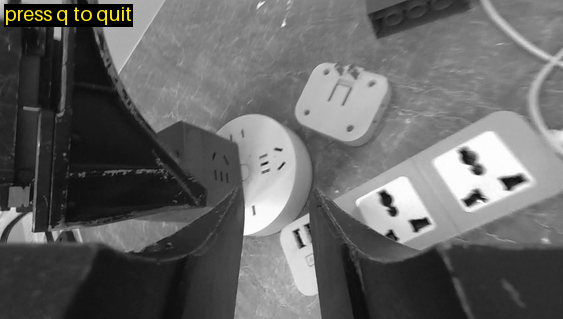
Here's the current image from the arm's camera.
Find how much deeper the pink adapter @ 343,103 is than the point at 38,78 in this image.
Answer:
8.4 cm
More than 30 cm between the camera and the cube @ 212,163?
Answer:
no
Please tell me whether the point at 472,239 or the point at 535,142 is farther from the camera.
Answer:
the point at 472,239
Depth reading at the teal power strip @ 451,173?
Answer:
15.6 cm
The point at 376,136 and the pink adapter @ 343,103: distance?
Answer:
3.5 cm
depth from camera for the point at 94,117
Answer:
13.2 cm
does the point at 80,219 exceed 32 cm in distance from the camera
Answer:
no
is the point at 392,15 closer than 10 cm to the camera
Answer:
no
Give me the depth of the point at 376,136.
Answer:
21.4 cm
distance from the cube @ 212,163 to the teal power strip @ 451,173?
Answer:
15.4 cm
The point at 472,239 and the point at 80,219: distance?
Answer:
21.0 cm
